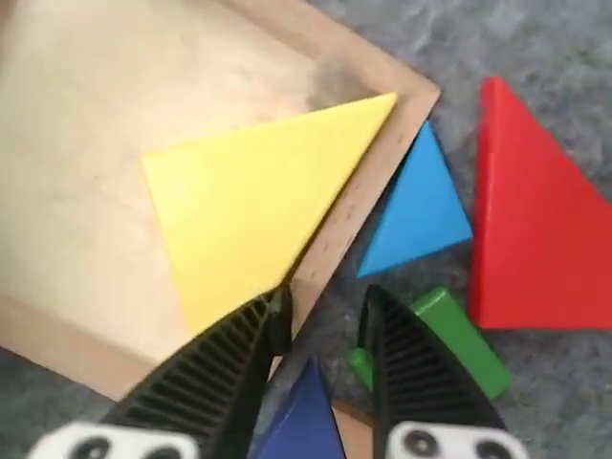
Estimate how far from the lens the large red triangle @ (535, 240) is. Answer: 4.5 inches
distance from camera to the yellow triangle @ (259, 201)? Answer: 4.6 inches
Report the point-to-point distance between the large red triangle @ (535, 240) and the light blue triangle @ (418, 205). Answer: 1.2 inches
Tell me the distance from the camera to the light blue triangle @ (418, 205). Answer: 4.6 inches
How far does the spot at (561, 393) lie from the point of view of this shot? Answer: 5.1 inches
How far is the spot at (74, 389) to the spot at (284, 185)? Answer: 3.5 inches
